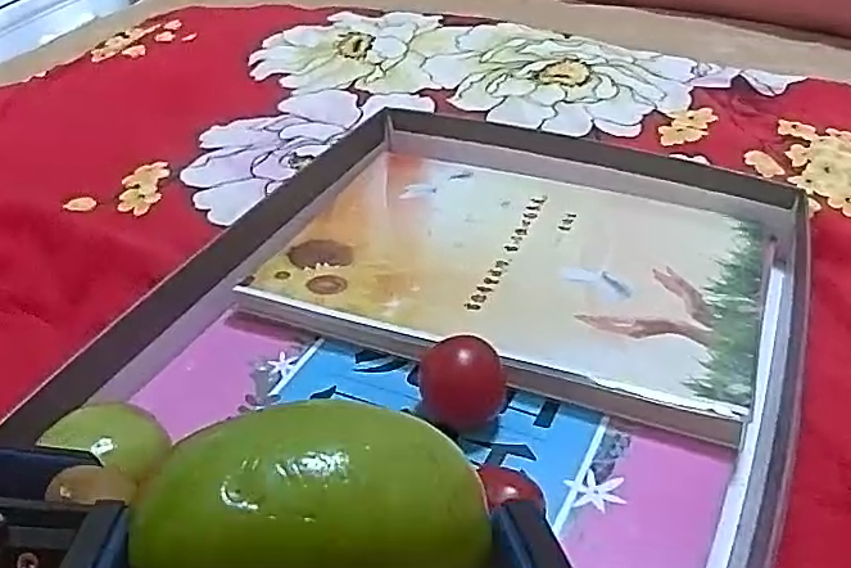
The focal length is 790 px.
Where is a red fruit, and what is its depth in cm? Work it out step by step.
Position in the image: (458, 373)
Opposite edges: (419, 384), (506, 384)
Apparent span = 506 - 419 = 87 px
Actual span ≈ 2.9 cm
Depth = focal length · actual span / apparent span = 790 · 2.9 / 87 = 26.3 cm
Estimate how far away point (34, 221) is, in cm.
39.5
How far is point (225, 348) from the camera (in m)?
0.312
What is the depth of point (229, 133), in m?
0.456
